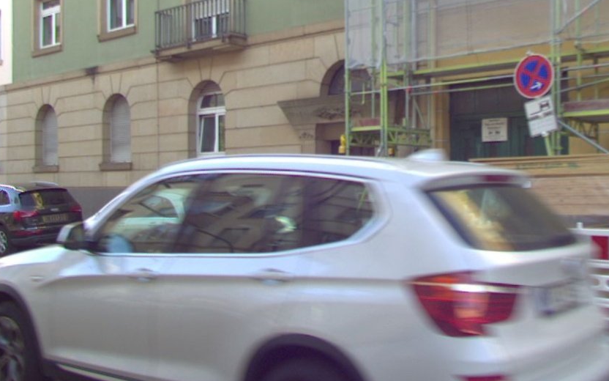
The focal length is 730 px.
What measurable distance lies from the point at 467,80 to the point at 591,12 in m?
3.44

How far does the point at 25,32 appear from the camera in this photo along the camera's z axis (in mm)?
24065

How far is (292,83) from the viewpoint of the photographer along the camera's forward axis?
16.1 meters

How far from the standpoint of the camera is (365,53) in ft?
48.4

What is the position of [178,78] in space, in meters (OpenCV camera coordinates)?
(-3.22, -2.81, 18.71)

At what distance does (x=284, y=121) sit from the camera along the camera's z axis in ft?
53.1

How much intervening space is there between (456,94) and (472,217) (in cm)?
946

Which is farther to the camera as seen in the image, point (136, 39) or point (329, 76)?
point (136, 39)

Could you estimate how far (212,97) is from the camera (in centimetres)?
1829

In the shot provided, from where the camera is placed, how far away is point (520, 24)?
1250 cm

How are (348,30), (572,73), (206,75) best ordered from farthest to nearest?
1. (206,75)
2. (348,30)
3. (572,73)

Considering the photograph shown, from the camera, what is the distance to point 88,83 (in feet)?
70.6

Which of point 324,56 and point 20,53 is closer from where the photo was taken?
point 324,56

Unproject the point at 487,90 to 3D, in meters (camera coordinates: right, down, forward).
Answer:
(3.34, -1.77, 13.26)

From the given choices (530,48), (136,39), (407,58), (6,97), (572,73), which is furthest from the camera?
(6,97)

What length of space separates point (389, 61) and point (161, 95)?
7.35 meters

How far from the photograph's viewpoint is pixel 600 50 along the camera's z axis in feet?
37.6

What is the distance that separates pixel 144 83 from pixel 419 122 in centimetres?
884

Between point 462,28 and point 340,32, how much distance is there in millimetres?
2816

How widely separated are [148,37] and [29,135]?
6.71 metres

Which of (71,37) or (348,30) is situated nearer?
(348,30)

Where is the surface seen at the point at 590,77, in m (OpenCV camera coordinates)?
(4.58, -1.76, 11.57)

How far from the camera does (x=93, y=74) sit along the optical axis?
2127 centimetres
